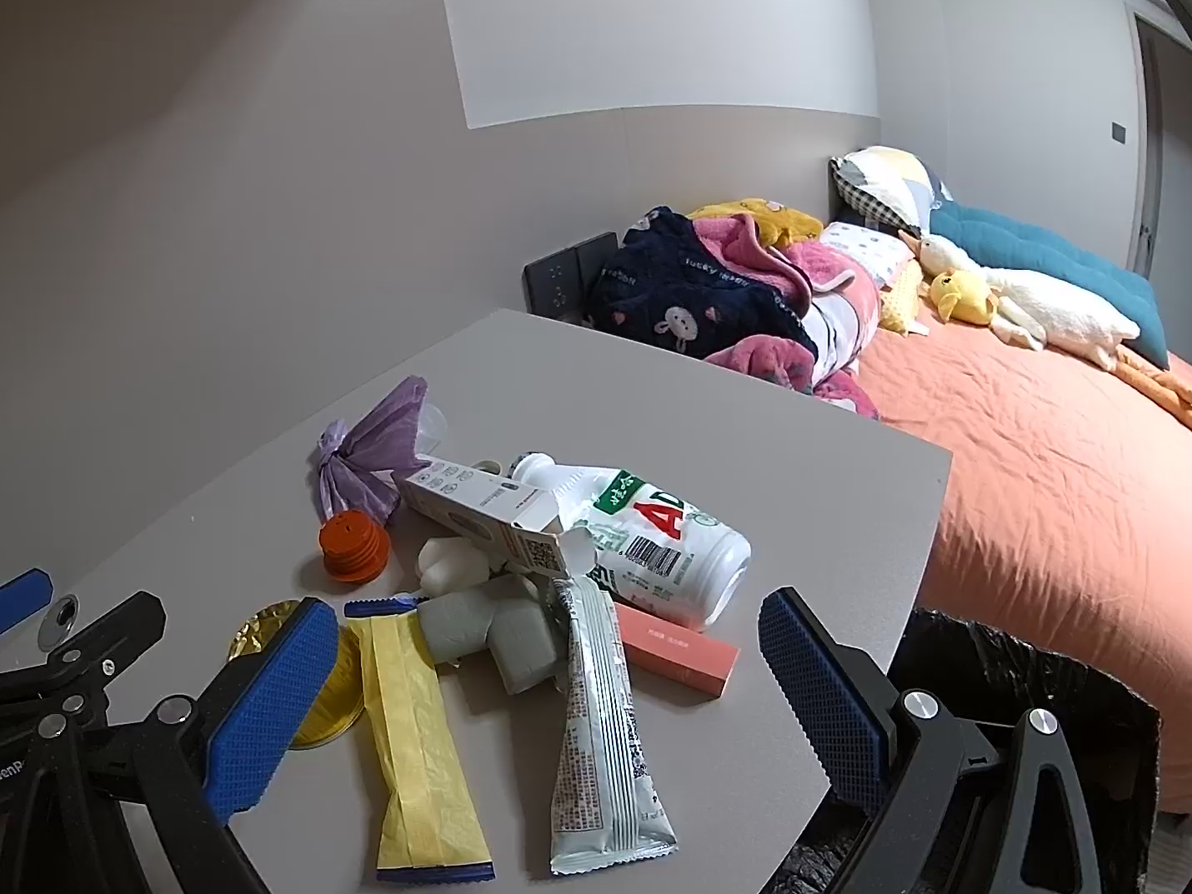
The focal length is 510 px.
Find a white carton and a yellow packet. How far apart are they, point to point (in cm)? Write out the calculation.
White carton: pixel (507, 516), depth: about 23.4 cm
Yellow packet: pixel (433, 840), depth: about 15.9 cm
Gap across the image: about 12.8 cm
Depth gap = 23.4 - 15.9 = 7.5 cm
Straight-line distance = sqrt(gap across the image^2 + depth gap^2) = sqrt(12.8^2 + 7.5^2) = 14.8 cm
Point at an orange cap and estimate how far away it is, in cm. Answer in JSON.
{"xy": [354, 542], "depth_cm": 27.4}
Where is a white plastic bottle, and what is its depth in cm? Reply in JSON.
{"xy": [669, 557], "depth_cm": 23.0}
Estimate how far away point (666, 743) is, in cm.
19.4
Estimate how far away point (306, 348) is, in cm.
43.2
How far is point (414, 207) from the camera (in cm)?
45.4
